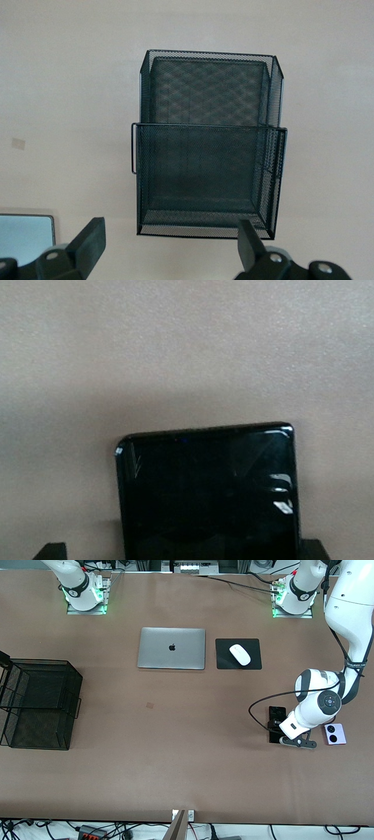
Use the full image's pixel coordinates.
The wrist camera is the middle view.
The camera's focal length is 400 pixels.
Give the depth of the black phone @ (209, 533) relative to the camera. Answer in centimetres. 15.9 cm.
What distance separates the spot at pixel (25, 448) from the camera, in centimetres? 16.5 cm.
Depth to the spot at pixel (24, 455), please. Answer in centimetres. 16.6 cm.
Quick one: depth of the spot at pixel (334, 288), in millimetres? 157 mm.
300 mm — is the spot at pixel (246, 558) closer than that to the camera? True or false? True.
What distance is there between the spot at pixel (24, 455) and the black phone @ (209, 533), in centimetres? 8.2 cm.
